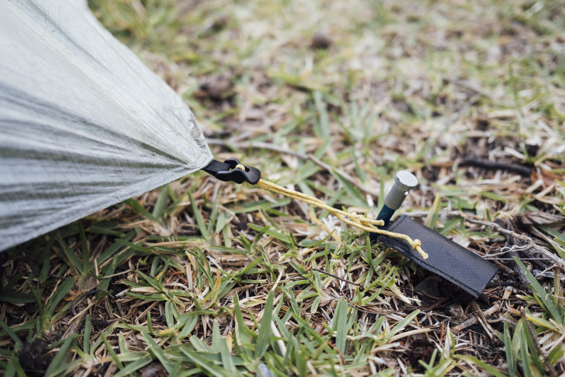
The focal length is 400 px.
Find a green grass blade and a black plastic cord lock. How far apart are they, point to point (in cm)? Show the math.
Green grass blade: at (265, 327), depth ≈ 20.3 cm
Black plastic cord lock: at (232, 171), depth ≈ 22.1 cm
Difference in the image plane ≈ 8.1 cm
Depth difference = 22.1 − 20.3 = 1.8 cm
Straight-line distance = √(difference in the image plane² + depth difference²) = √(8.1² + 1.8²) = 8.3 cm
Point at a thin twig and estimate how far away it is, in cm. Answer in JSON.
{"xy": [497, 165], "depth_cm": 28.7}
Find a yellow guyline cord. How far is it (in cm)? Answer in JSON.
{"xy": [340, 214], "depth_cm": 23.8}
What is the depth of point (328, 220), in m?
0.260
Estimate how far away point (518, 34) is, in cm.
39.2
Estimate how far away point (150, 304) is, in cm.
22.5
